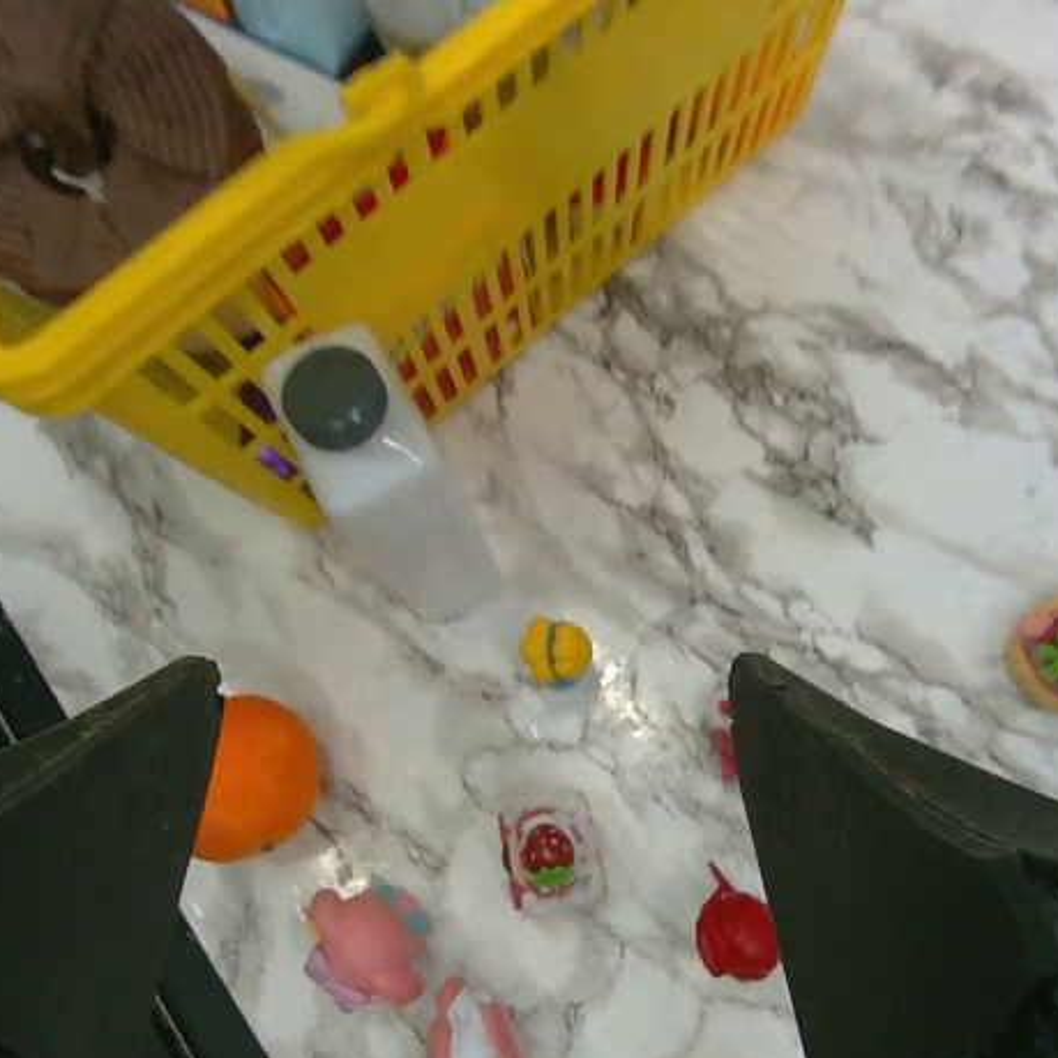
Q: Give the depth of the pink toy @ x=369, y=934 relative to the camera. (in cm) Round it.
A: 38 cm or so.
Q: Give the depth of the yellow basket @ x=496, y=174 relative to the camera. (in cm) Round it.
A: 35 cm or so.
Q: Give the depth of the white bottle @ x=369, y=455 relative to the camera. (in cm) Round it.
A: 32 cm or so.
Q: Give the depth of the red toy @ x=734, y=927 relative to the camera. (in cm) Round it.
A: 36 cm or so.
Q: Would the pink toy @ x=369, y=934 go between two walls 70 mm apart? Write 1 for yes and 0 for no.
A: 1
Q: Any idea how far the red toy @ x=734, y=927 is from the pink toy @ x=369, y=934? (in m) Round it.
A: Approximately 0.15 m.
